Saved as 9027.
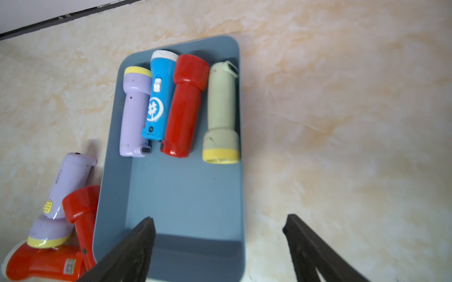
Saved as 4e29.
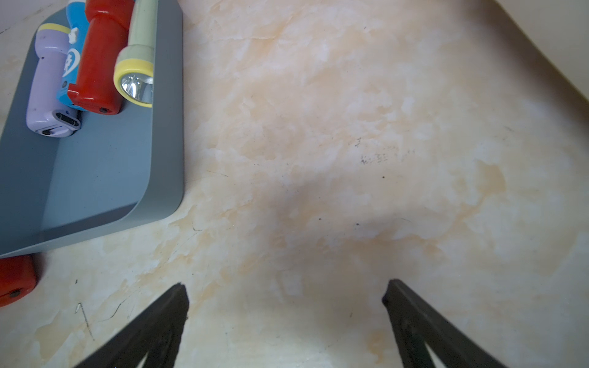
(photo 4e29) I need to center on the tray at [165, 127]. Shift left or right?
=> Should be left.
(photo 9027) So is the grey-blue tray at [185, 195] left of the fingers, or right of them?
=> Looks like left.
